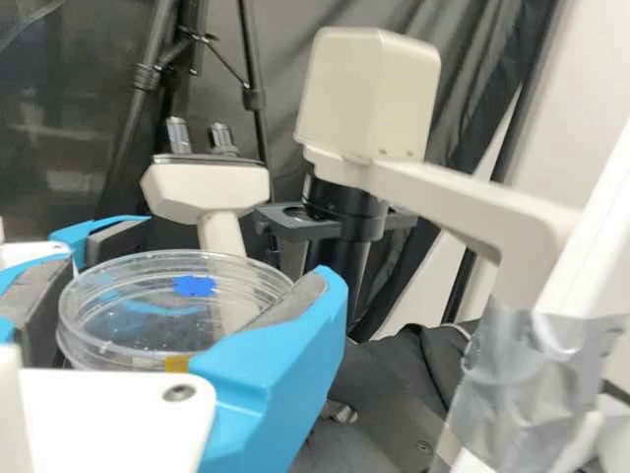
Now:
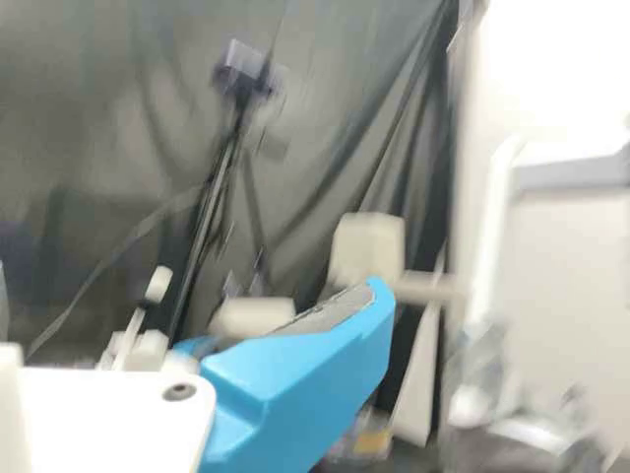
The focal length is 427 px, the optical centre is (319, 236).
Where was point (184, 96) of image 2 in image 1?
out of view
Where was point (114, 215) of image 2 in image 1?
[24, 20]
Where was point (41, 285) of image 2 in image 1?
out of view
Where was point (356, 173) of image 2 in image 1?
out of view
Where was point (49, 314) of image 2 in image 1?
out of view
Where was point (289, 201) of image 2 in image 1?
[290, 21]
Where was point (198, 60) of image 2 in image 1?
out of view
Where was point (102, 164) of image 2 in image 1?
out of view
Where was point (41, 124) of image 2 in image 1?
out of view
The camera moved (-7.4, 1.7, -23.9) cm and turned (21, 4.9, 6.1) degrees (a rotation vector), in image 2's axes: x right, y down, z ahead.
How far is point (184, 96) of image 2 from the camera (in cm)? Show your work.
In image 1: out of view, so can't triangulate
Estimated depth ≈ 93.9 cm
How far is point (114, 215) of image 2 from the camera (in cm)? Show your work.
In image 1: (24, 20)
Lens distortion: small
With the camera's turn undone = (24, 20) rotated by (-21, -4.9, -6.1) degrees = (-14, 217)
Disparity in x = -14 − 114 = -128 px
Pixels from centre = -14 − 319 = -333 px
Depth = (focal length × move right − pixels from centre × move ahead) ÷ disparity = (427 × (-7.4) − (-333) × (-23.9)) ÷ (-128) = (-3159.8 − 7958.7) ÷ (-128) = -11118.5 ÷ (-128) = 86.9 cm
